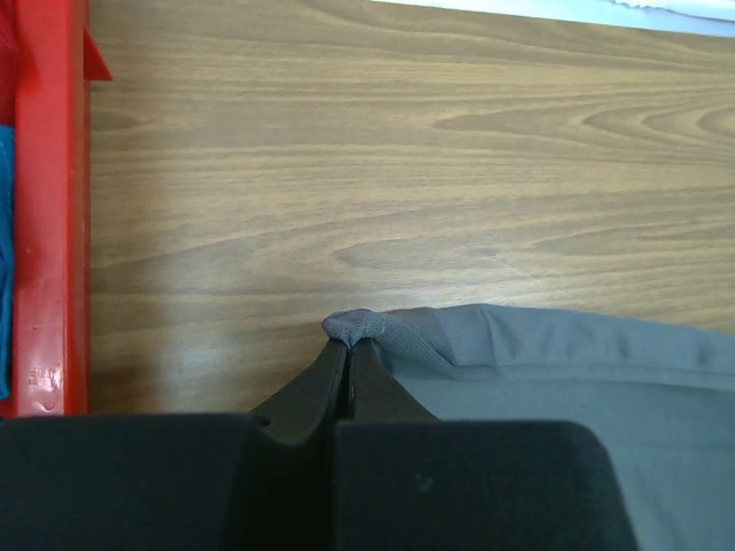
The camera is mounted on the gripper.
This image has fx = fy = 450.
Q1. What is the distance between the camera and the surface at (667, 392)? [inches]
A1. ~10.2 inches

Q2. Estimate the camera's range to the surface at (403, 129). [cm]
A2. ~23.9 centimetres

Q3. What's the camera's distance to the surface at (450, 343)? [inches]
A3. ~8.7 inches

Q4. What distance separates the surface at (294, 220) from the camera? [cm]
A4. ~21.9 centimetres

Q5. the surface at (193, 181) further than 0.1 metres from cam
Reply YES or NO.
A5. YES

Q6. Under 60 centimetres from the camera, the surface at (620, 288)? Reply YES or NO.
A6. YES

